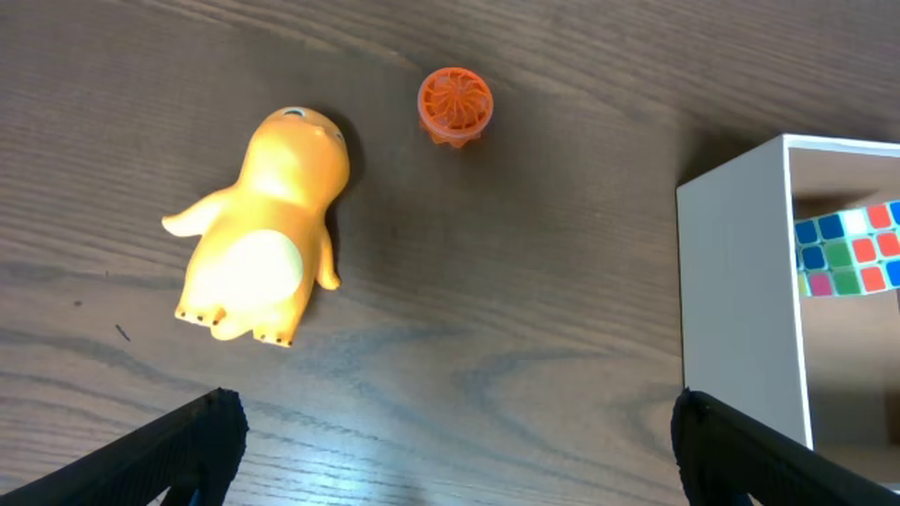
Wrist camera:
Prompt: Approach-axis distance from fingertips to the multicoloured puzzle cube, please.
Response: ~0.201 m.

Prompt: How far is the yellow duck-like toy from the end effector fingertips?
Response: ~0.178 m.

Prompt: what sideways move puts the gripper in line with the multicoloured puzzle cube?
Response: Right by 0.260 m.

